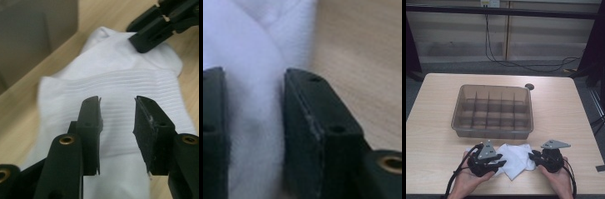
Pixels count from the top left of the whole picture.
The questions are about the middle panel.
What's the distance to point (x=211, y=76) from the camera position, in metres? 0.088
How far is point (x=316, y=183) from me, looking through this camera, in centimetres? 7.6
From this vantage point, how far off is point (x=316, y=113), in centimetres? 8.0
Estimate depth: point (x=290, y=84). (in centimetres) 9.1
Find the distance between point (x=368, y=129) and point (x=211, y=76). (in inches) 2.0
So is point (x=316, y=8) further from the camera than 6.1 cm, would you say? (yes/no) yes
